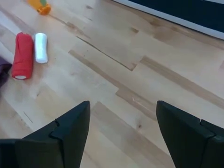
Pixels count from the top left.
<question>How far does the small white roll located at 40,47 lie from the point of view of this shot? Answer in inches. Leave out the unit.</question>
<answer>13.7</answer>
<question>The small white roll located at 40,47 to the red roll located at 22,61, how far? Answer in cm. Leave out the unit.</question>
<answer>5.1</answer>
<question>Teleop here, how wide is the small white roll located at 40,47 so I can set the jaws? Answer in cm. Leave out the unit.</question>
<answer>2.5</answer>
